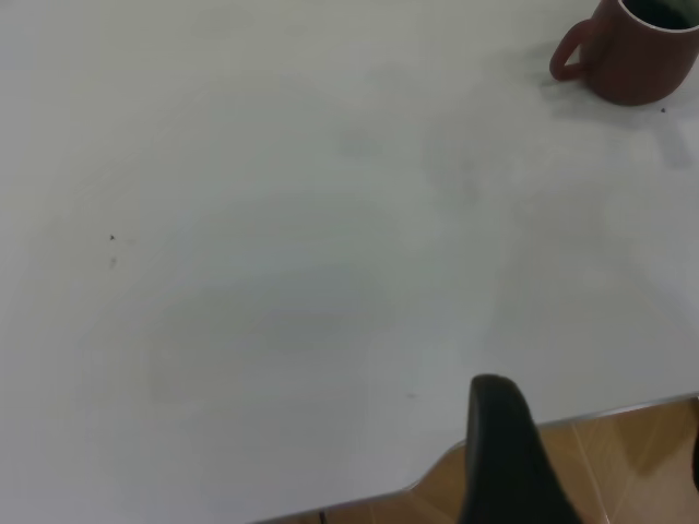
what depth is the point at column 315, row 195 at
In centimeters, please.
Approximately 55.6 centimeters.

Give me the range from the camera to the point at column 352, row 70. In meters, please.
Approximately 0.616 meters.

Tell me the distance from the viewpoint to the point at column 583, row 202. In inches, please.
Approximately 21.8 inches.

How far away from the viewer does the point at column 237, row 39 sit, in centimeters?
Approximately 63.1 centimeters.

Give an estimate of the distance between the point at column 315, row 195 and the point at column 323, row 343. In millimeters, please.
Approximately 130 millimeters.

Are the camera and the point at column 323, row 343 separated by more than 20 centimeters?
Yes.

